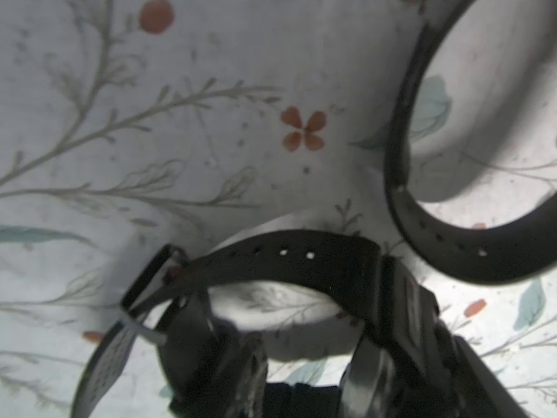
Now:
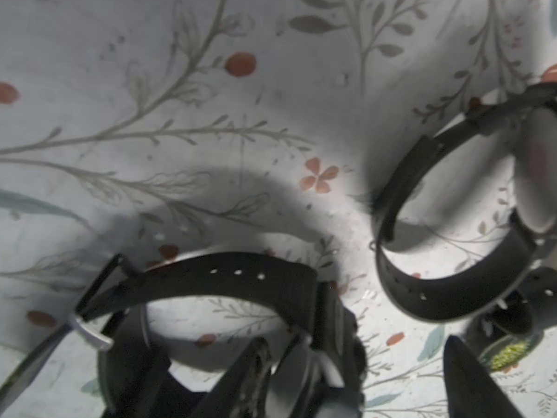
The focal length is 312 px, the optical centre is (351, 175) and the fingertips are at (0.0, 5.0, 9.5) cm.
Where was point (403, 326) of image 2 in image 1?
[481, 292]
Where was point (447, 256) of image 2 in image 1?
[518, 192]
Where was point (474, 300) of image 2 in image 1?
out of view
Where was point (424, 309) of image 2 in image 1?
[479, 269]
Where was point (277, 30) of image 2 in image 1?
out of view
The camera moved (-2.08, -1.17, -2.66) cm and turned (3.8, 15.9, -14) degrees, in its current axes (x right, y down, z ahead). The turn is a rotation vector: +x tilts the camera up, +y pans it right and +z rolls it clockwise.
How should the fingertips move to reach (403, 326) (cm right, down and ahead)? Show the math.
In image 1: (481, 292)
Lens distortion: small
Corrected for the turn = (481, 292) rotated by (-3.8, -15.9, 14) degrees = (358, 325)
Parallax in x = 358 − 403 = -45 px
Pixels from centre = 358 − 351 = 7 px
Depth = (focal length × move right − pixels from centre × move ahead) ÷ parallax = (312 × (-2.08) − 7 × (-2.66)) ÷ (-45) = (-648.96 − (-18.62)) ÷ (-45) = -630.34 ÷ (-45) = 14.0 cm
Right of the camera ≈ 2.3 cm
Down from the camera ≈ 6.3 cm
Offset = (right, down, depth) − fingertips = (2.3, 6.3, 14.0) − (0.0, 5.0, 9.5) = (2.3, 1.3, 4.5) cm
If I closed now, would that point be between the fingertips? no
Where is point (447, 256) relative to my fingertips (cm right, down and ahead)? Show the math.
In image 1: (518, 192)
Lens distortion: small
Corrected for the turn = (518, 192) rotated by (-3.8, -15.9, 14) degrees = (410, 237)
Parallax in x = 410 − 447 = -37 px
Pixels from centre = 410 − 351 = 59 px
Depth = (focal length × move right − pixels from centre × move ahead) ÷ parallax = (312 × (-2.08) − 59 × (-2.66)) ÷ (-37) = (-648.96 − (-156.94)) ÷ (-37) = -492.02 ÷ (-37) = 13.3 cm
Right of the camera ≈ 4.1 cm
Down from the camera ≈ 3.2 cm
Offset = (right, down, depth) − fingertips = (4.1, 3.2, 13.3) − (0.0, 5.0, 9.5) = (4.1, -1.8, 3.8) cm
If I closed now, would that point be between the fingertips? no
